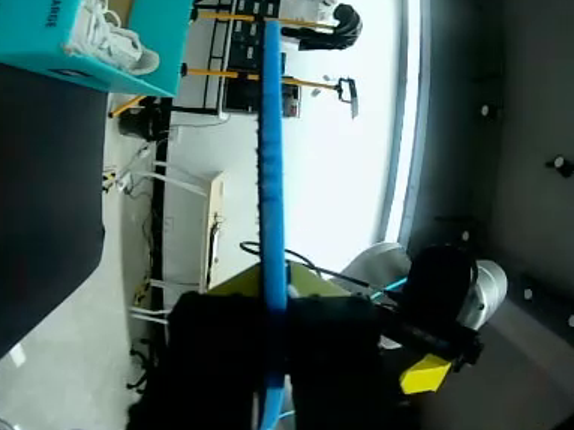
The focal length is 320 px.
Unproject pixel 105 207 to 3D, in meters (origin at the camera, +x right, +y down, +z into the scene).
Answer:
(-1.336, -0.002, 2.073)

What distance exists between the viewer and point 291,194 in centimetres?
318.8

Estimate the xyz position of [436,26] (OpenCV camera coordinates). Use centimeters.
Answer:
(167.2, -194.3, 267.9)

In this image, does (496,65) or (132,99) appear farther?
(496,65)

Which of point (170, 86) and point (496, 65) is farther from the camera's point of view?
point (496, 65)

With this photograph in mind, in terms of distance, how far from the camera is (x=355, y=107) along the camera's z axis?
2.28 metres

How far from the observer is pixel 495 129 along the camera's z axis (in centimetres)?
265.9

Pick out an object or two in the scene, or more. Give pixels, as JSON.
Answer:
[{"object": "insole", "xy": [270, 176]}]

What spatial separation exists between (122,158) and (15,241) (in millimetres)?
2170

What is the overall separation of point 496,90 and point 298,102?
2.10 metres

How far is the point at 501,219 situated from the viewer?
262.9cm

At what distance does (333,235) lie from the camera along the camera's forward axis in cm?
333.6

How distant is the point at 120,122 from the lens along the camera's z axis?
207.6 centimetres

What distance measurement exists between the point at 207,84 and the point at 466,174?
2.94 m

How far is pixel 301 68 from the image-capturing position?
9.403 ft

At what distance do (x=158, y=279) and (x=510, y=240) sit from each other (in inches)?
148.09

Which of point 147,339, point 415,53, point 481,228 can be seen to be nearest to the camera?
point 415,53

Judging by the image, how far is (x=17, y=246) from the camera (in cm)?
33.6
